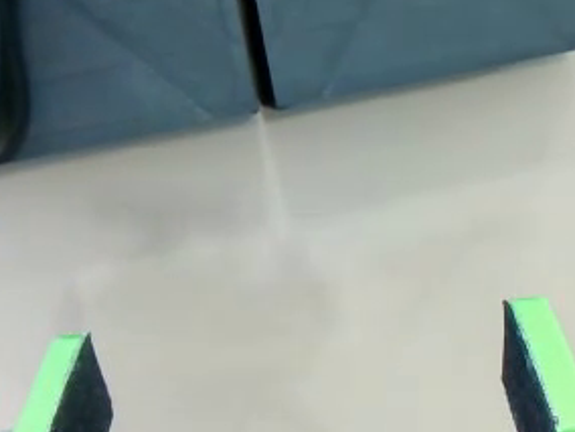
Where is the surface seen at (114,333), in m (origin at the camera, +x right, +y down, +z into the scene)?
(-0.108, 0.075, 0.452)

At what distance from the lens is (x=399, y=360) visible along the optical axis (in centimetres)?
46.5

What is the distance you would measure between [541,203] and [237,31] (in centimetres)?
23.6

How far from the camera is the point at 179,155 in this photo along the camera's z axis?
0.462 m

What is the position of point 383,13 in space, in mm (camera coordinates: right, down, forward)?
(55, -114, 405)

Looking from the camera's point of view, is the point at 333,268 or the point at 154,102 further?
the point at 333,268

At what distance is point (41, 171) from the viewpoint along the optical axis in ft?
1.488

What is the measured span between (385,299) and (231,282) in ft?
0.322

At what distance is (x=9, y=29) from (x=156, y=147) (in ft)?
0.461

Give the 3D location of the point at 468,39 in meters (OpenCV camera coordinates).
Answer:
(0.107, -0.102, 0.413)

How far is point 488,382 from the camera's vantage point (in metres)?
0.469

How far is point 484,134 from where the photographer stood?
479 mm

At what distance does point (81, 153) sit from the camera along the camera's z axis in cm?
45.6

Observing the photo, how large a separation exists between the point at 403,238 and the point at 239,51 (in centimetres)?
16.3

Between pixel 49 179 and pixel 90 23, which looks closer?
pixel 90 23

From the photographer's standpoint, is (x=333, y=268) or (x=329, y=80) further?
(x=333, y=268)

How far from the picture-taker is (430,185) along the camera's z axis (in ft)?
1.554

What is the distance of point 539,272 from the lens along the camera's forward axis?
47.6cm

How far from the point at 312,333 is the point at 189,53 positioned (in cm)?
19.0

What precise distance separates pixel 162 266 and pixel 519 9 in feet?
0.886

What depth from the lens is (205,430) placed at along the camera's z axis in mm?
453
